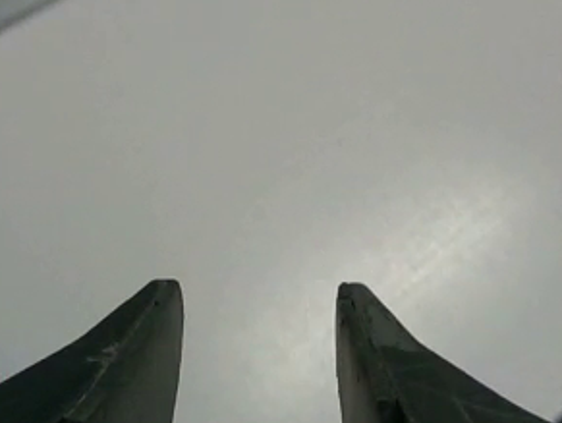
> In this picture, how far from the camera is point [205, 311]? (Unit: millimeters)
448 mm
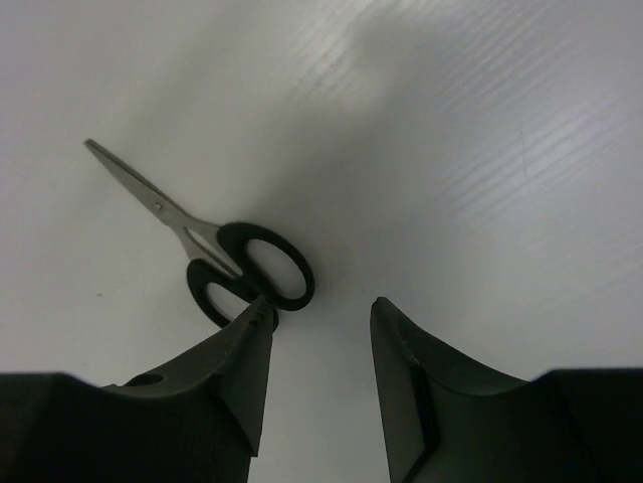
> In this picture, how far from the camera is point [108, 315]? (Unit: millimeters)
206 mm
